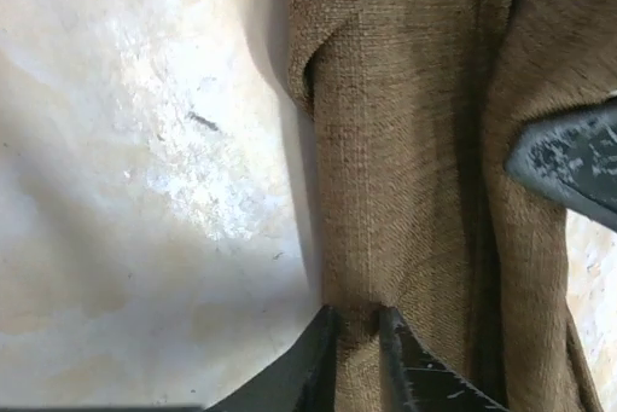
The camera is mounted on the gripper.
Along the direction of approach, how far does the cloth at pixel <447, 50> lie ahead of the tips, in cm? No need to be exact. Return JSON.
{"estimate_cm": 6}

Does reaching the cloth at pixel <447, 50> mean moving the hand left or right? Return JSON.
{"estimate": "right"}

